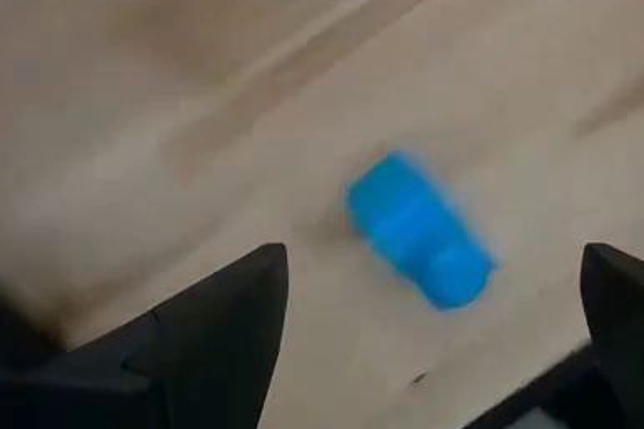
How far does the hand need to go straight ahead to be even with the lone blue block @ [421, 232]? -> 4 inches
